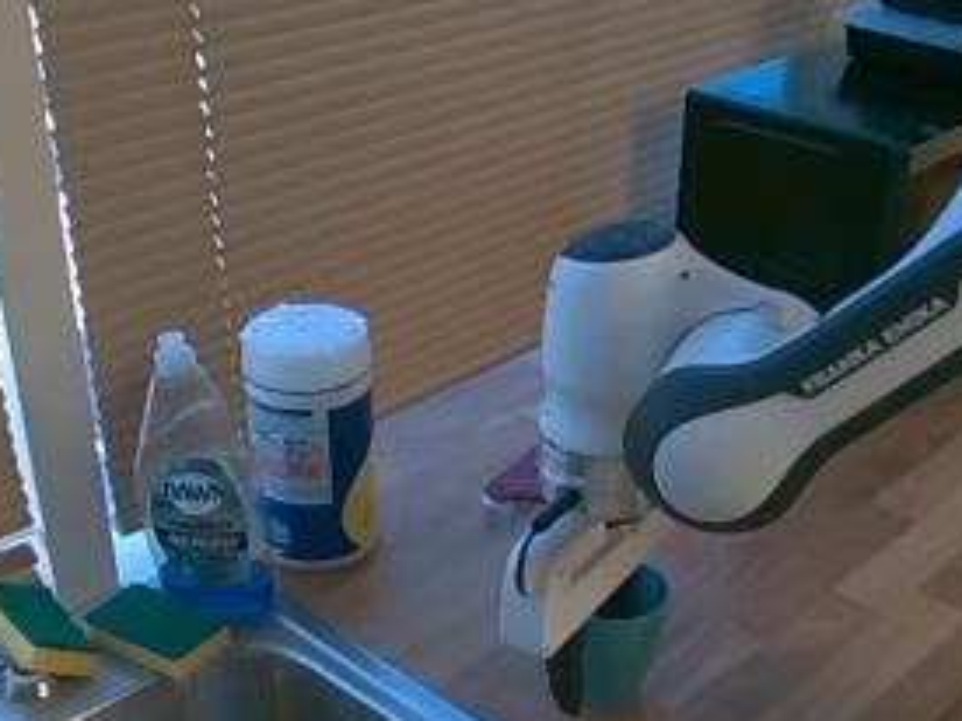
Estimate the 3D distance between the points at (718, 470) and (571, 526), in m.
0.16
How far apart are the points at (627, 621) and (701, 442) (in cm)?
30.2
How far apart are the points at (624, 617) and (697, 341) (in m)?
0.28
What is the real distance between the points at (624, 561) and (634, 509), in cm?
7.4
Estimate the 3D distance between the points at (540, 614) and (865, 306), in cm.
28.9
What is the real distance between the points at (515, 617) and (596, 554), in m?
0.07
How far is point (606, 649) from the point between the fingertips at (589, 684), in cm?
3.1
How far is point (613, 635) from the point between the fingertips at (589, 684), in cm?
4.0
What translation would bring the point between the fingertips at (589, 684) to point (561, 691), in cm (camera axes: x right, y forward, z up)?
-2.4, -3.8, 0.1
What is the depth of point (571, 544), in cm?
88.4
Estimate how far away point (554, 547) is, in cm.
87.8
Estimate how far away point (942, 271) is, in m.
0.69
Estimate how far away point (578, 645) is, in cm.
96.1
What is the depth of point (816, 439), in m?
0.74
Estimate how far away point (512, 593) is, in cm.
89.2
